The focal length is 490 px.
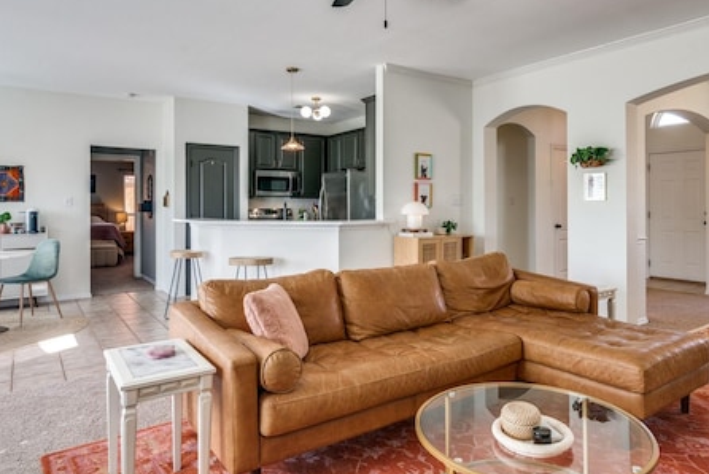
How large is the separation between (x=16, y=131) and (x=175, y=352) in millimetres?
5763

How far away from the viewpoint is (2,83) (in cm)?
633

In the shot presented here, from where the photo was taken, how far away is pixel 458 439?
1.95 m

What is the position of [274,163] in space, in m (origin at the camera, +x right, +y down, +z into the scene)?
(-1.30, -1.24, 8.08)

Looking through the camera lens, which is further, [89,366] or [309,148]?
[309,148]

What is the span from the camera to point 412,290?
3.33 m

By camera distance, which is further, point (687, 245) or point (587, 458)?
point (687, 245)

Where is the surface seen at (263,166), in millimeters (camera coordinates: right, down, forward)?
(-1449, -1164, 7937)

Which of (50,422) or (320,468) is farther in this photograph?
(50,422)

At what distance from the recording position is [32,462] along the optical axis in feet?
8.62

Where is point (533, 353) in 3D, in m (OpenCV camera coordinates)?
(1.09, 0.70, 2.91)

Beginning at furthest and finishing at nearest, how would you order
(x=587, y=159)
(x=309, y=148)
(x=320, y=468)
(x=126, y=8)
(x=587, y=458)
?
(x=309, y=148), (x=587, y=159), (x=126, y=8), (x=320, y=468), (x=587, y=458)

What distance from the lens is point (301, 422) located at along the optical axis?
221cm

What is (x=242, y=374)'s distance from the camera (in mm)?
2120

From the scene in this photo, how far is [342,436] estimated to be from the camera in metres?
2.35

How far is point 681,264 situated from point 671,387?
240 inches

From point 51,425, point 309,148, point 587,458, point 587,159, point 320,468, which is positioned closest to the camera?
point 587,458

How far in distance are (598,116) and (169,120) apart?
567 cm

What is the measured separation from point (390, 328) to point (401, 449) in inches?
29.8

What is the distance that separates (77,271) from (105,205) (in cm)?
594

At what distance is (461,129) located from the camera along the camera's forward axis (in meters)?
5.86

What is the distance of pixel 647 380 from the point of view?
94.8 inches

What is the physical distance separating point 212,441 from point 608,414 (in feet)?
5.81
